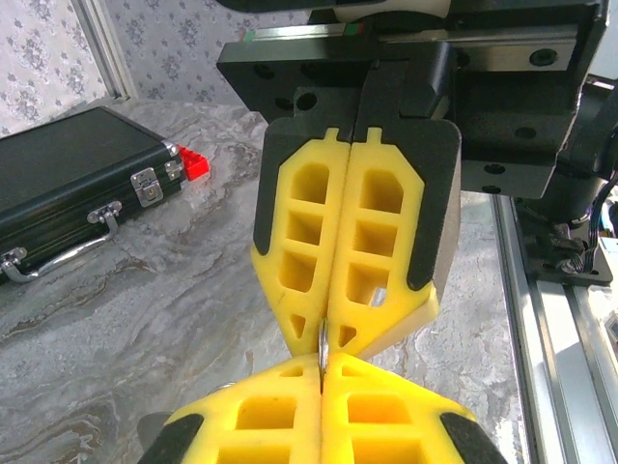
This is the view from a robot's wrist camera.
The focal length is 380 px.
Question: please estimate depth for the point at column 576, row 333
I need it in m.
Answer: 0.299

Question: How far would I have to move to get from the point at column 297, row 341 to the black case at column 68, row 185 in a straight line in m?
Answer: 0.367

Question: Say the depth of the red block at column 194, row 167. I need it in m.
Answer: 0.488

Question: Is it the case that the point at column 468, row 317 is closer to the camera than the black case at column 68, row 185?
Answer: yes

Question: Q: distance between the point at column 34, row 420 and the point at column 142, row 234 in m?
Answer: 0.199

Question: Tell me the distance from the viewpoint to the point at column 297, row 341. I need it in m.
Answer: 0.102

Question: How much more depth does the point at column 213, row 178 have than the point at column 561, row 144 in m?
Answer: 0.384

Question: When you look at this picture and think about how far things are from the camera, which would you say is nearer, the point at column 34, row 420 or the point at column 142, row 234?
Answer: point at column 34, row 420

